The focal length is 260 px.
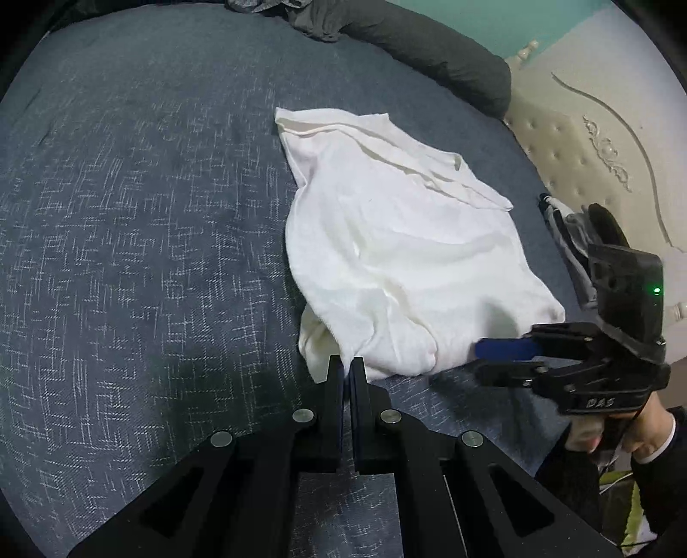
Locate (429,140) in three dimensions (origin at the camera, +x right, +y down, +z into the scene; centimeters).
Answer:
(16.4, -28.9, 42.7)

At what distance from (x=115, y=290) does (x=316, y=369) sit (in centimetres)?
14.6

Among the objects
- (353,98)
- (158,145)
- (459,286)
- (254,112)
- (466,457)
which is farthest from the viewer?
(353,98)

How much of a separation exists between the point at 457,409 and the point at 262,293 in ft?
0.697

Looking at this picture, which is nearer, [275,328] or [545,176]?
[275,328]

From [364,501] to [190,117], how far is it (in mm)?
365

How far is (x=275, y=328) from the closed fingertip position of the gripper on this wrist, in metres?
0.066

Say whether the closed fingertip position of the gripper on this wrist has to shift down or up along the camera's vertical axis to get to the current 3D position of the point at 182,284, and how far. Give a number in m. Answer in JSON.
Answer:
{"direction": "up", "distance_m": 0.041}

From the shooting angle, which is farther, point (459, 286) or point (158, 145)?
point (459, 286)

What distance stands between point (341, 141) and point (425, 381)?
0.259 meters

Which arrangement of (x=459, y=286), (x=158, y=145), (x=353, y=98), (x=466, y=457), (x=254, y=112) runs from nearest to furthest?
1. (x=466, y=457)
2. (x=158, y=145)
3. (x=254, y=112)
4. (x=459, y=286)
5. (x=353, y=98)

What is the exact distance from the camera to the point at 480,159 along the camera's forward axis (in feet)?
1.824

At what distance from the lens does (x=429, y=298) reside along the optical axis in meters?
0.258

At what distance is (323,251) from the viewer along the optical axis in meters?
0.210

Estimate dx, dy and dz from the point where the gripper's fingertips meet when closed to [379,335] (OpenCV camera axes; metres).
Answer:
(0.028, -0.004, 0.067)

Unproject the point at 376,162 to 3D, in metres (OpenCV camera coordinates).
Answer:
(0.041, -0.154, 0.286)

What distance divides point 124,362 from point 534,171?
1.352 metres

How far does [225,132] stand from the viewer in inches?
8.07

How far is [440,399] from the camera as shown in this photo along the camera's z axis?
8.92 inches

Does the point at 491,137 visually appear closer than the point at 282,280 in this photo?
No

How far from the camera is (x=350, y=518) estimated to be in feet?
0.468

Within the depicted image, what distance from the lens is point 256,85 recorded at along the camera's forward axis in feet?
0.837

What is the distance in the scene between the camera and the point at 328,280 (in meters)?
0.202

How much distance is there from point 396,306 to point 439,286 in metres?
0.072

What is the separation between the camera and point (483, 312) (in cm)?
30.1

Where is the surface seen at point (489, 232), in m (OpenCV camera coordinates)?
(0.237, -0.098, 0.377)

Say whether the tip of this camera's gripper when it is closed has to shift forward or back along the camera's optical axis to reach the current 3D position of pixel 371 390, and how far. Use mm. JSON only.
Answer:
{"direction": "back", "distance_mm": 29}
